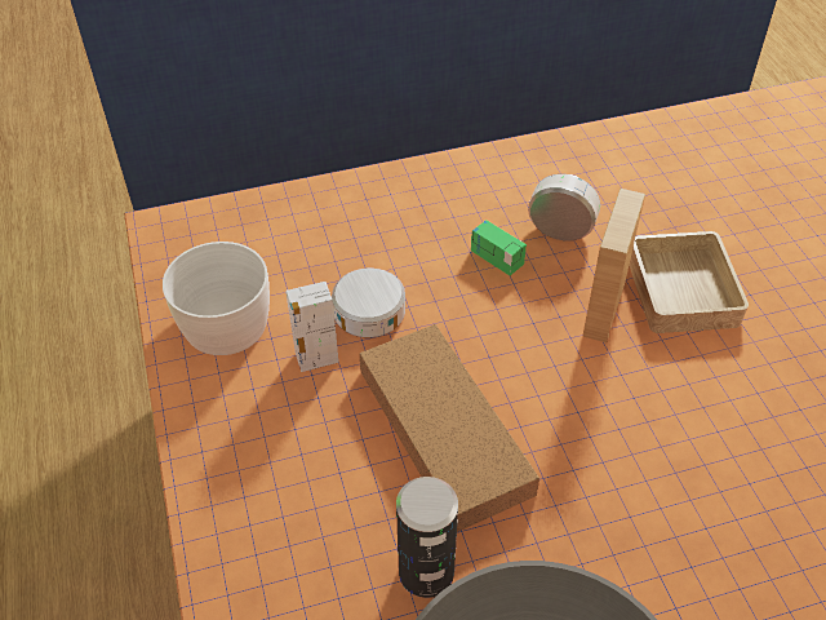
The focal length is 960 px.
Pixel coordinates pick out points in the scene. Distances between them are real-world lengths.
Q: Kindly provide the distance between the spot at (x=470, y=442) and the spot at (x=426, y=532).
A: 184 millimeters
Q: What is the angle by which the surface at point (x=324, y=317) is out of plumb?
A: 0°
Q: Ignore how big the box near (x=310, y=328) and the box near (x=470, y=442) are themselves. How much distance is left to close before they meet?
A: 28 millimeters
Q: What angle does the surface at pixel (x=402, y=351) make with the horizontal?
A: 0°
